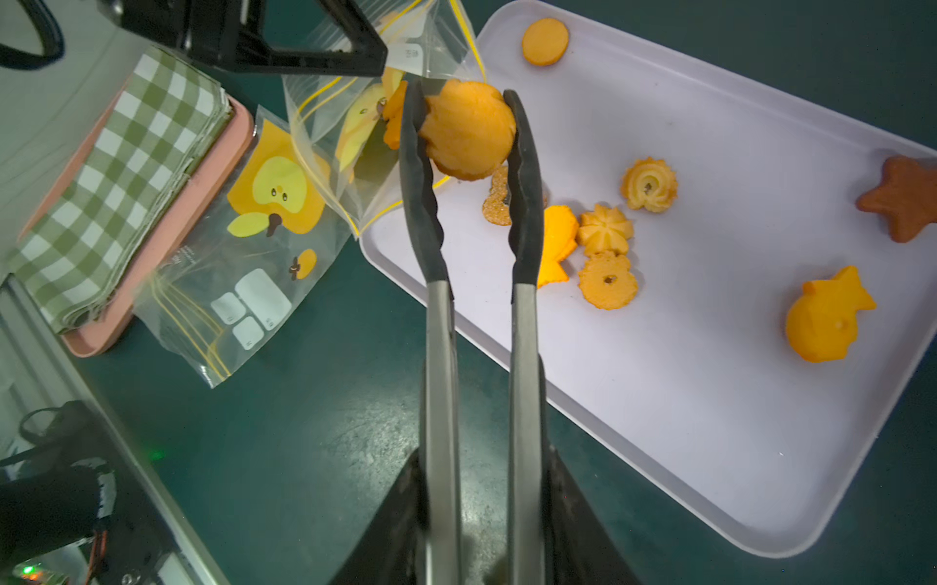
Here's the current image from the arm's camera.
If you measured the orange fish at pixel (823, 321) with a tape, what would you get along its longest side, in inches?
about 2.6 in

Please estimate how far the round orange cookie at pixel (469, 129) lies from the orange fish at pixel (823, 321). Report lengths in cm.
about 24.9 cm

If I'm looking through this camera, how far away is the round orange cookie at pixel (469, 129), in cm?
about 11.5 cm

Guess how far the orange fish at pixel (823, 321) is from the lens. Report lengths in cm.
about 20.7 cm

